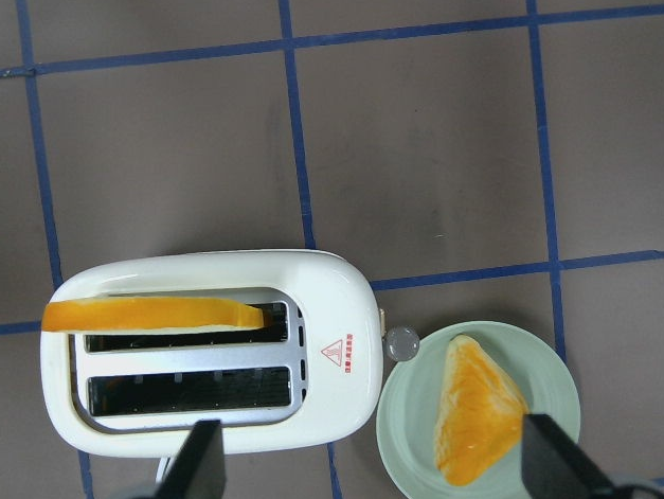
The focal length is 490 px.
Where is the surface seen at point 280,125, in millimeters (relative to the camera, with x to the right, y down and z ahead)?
(-50, -119, 474)

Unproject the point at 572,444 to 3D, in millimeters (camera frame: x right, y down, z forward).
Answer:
(61, 50, 125)

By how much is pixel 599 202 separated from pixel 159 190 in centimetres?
43.4

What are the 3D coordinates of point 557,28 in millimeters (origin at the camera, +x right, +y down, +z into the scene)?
(220, -216, 478)

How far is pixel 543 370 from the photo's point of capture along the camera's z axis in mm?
487

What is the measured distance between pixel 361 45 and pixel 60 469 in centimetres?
51.1

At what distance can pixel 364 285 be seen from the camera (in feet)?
1.08

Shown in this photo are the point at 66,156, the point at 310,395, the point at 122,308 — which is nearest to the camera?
the point at 122,308

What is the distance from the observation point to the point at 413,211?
484 mm

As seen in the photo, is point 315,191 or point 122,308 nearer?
point 122,308

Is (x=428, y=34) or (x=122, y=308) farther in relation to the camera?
(x=428, y=34)

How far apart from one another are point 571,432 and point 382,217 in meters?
0.28

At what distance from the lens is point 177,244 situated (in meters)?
0.48

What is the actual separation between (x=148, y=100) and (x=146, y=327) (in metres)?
0.30

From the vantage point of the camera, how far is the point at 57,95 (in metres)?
0.46

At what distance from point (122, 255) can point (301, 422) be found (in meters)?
0.26

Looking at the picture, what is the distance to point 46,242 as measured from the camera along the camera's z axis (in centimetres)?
47.2

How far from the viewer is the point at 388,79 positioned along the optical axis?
47.5cm

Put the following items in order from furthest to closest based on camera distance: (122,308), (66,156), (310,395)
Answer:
(66,156)
(310,395)
(122,308)

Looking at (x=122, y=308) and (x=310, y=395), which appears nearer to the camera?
(x=122, y=308)

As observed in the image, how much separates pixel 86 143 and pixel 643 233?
1.818 ft

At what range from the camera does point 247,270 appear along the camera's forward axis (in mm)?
321

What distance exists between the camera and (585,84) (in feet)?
1.58
